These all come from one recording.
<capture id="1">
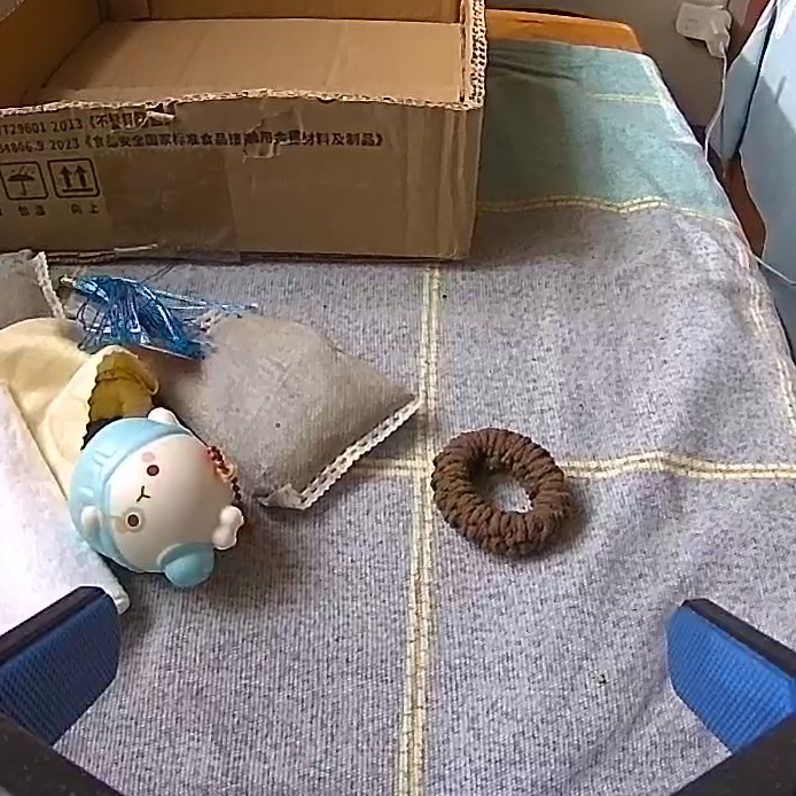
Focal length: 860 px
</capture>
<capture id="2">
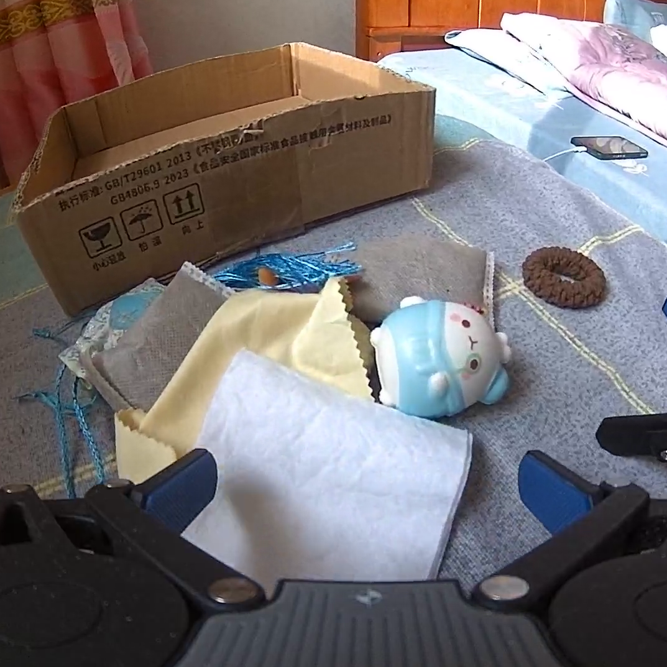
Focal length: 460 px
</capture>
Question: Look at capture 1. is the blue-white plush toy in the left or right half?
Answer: left

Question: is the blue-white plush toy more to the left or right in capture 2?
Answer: right

